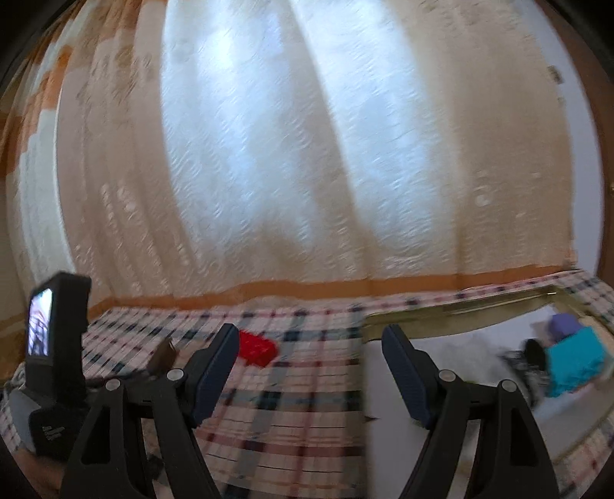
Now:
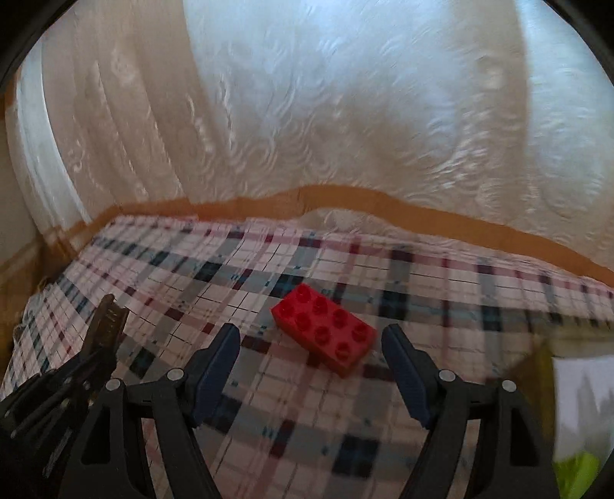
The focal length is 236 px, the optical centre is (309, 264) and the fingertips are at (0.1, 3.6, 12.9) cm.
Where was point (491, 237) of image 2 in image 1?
[360, 289]
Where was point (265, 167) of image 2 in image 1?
[220, 274]
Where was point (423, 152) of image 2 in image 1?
[300, 251]
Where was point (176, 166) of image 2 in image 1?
[165, 272]
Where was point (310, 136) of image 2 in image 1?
[243, 253]
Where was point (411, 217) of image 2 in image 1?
[306, 291]
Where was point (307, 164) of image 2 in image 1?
[244, 270]
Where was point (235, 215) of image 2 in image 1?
[204, 305]
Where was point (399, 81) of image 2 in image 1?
[282, 214]
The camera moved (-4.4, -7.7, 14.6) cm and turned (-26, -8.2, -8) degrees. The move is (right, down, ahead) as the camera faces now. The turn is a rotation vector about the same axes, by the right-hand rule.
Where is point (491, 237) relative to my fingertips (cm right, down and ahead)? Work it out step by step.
Match in image 1: (360, 289)
Lens distortion: too large to triangulate
Depth by eye: about 17.8 cm
Right of the camera: about 17.6 cm
Down from the camera: about -2.7 cm
From the fingertips = (right, down, depth) - fingertips = (17.6, -2.7, 17.8) - (0.1, 3.6, 12.9) = (17.5, -6.3, 4.9) cm
Would closing now pinch that exact spot? no
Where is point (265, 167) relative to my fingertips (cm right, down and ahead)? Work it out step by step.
Match in image 1: (220, 274)
Lens distortion: too large to triangulate
Depth by eye: about 21.1 cm
Right of the camera: about -4.3 cm
Down from the camera: about -9.3 cm
From the fingertips = (right, down, depth) - fingertips = (-4.3, -9.3, 21.1) - (0.1, 3.6, 12.9) = (-4.4, -12.9, 8.2) cm
Would closing now pinch that exact spot? no
